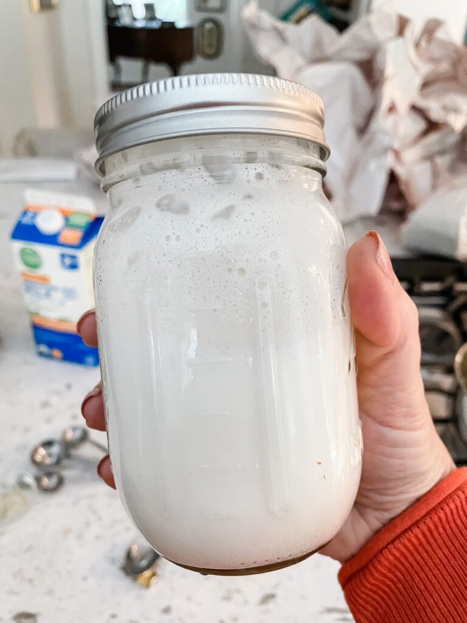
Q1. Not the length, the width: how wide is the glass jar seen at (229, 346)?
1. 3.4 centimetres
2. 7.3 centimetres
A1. 2

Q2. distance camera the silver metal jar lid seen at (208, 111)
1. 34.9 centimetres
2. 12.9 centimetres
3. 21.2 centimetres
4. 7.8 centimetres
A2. 3

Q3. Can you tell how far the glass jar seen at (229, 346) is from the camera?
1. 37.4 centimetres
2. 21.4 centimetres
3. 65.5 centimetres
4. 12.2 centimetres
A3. 2

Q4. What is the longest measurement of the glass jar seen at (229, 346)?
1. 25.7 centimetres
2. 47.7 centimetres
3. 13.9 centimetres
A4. 3

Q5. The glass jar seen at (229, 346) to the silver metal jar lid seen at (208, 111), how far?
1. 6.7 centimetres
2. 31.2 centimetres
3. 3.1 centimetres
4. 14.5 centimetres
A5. 1

